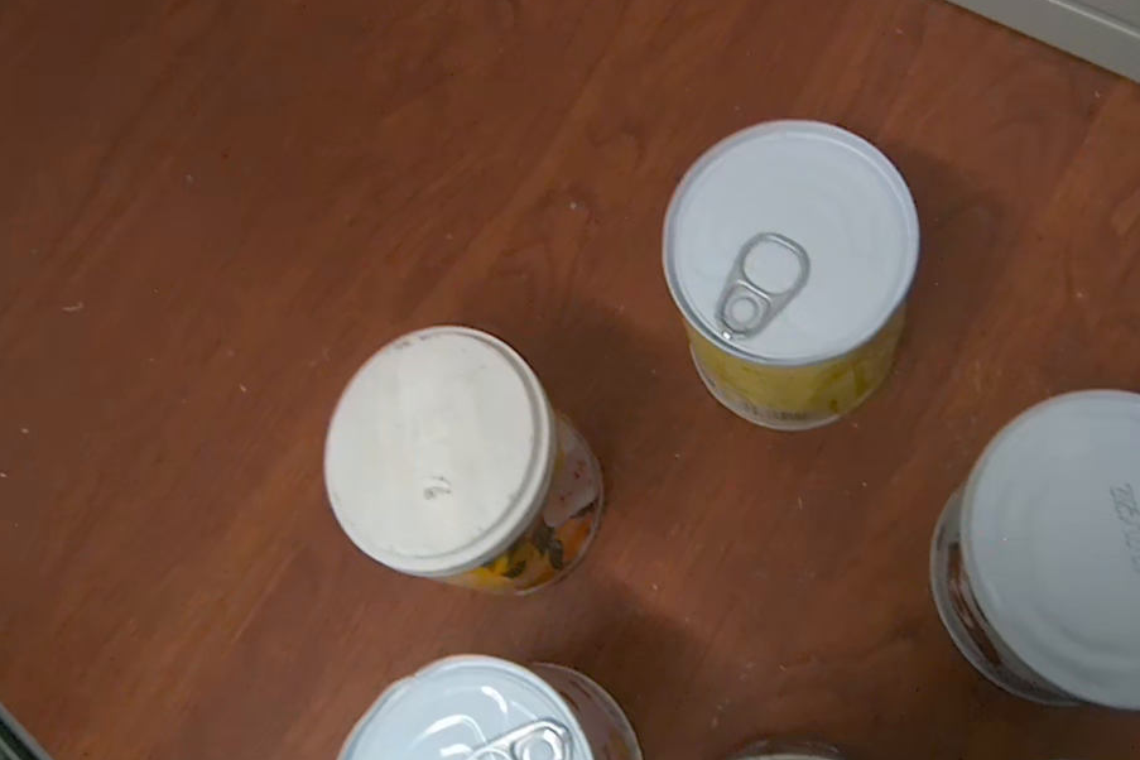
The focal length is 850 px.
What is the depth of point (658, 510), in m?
0.299
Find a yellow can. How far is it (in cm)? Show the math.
Pixel: (788, 216)
Opposite edges: (668, 275), (914, 275)
Size in the image = 914 - 668 = 246 px
Physical size ≈ 7.2 cm
Depth = focal length * physical size / size in the image = 850 * 7.2 / 246 = 24.9 cm
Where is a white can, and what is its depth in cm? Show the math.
Pixel: (1109, 542)
Opposite edges: (1096, 703), (1118, 391)
Size in the image = sqrt((1118 - 1096)^2 + (703 - 391)^2) = 313 px
Physical size ≈ 7.5 cm
Depth = focal length * physical size / size in the image = 850 * 7.5 / 313 = 20.4 cm
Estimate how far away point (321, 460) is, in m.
0.325
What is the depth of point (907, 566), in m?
0.280
